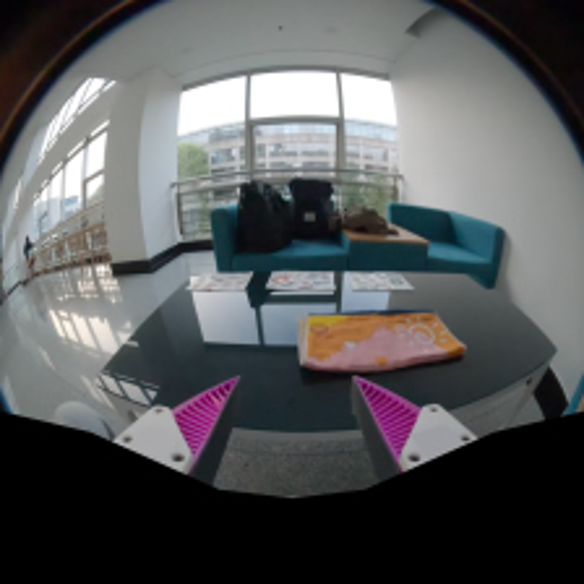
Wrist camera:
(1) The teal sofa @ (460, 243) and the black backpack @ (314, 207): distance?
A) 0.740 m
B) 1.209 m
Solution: B
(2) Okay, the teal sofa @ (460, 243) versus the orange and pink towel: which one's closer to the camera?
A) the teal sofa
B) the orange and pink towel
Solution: B
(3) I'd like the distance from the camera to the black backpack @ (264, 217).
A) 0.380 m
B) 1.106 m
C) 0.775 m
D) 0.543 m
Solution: B
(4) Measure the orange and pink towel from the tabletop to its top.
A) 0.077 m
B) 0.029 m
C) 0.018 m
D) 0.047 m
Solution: C
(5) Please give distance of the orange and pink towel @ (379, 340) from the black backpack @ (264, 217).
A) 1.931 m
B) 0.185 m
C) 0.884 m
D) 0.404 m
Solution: C
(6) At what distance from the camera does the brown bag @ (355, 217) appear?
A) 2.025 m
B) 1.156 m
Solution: B
